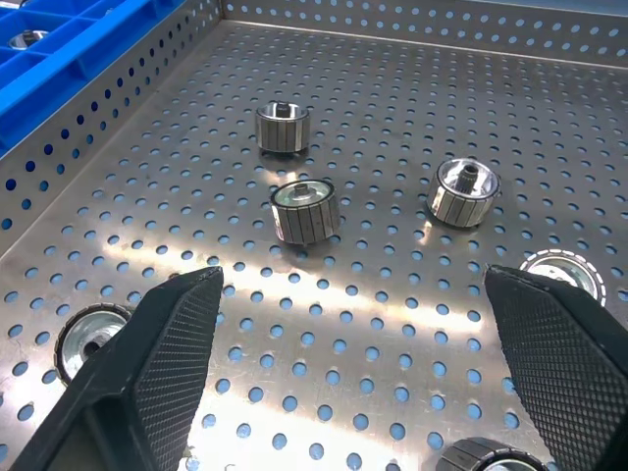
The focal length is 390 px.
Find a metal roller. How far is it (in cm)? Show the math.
Position in the image: (282, 123)
Edge pixels: (256, 127), (309, 127)
Span in pixels = 309 − 256 = 53 px
Physical span ≈ 3.8 cm
Depth = focal length × physical span / span in pixels = 390 × 3.8 / 53 = 28.0 cm
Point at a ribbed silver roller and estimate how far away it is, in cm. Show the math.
Position in the image: (304, 205)
Edge pixels: (274, 217), (338, 206)
Span in pixels = √((338 − 274)² + (217 − 206)²) = 65 px
Physical span ≈ 3.7 cm
Depth = focal length × physical span / span in pixels = 390 × 3.7 / 65 = 22.2 cm
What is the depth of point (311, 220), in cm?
21.6
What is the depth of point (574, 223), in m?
0.253
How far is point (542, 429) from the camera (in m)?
0.078
